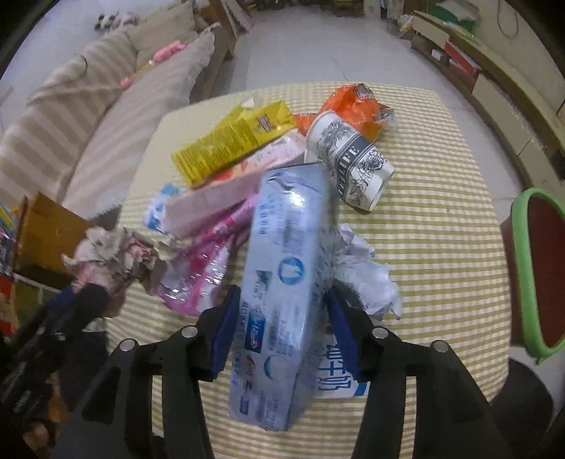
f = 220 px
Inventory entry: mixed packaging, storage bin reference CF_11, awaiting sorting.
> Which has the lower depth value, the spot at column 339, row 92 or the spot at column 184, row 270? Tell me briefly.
The spot at column 184, row 270 is closer to the camera.
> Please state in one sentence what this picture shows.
A black gripper is positioned over a table with a checked cloth, on which a pile of colourful packages and crumpled wrappers is lying.
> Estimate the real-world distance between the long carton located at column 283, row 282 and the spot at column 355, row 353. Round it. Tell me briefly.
Close to 0.05 m.
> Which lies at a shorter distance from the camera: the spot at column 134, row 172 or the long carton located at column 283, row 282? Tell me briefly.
The long carton located at column 283, row 282 is nearer the lens.
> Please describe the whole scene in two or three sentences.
An assortment of packaging, including a blue and white package, a yellow package and crumpled wrappers, is heaped on a table with a checked cloth. Black gripper fingers reach in from the lower part of the view. A seat with striped fabric stands at the upper left, and a rounded object with a green rim is visible at the right.
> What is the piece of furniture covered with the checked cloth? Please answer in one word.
Table
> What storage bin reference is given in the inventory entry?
CF_11
